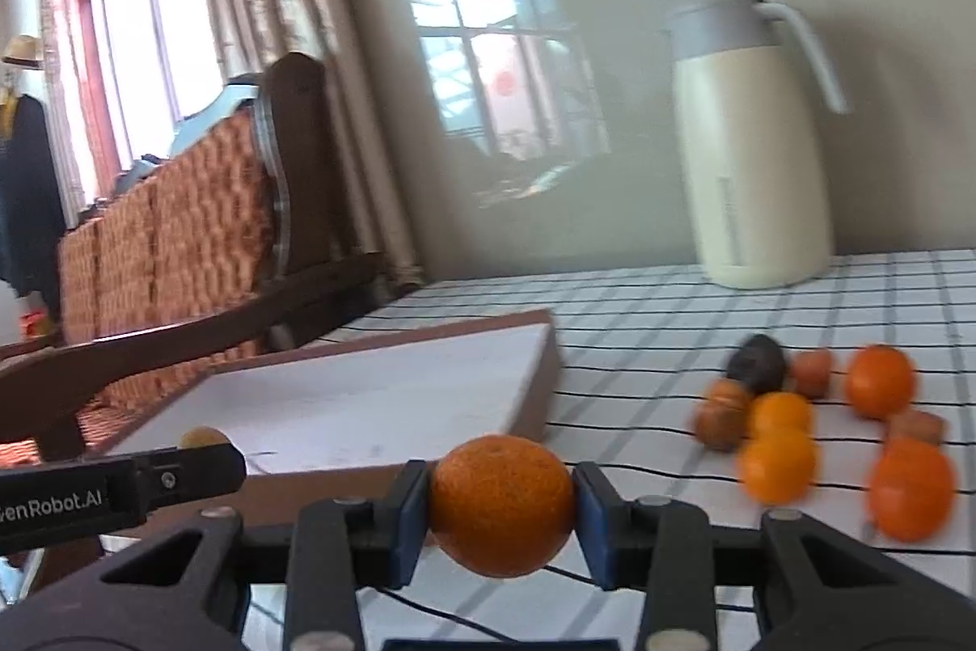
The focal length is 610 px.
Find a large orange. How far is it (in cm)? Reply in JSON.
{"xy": [500, 492], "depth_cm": 11.7}
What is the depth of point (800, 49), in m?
0.502
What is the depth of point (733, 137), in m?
0.480
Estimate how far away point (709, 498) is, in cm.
25.9
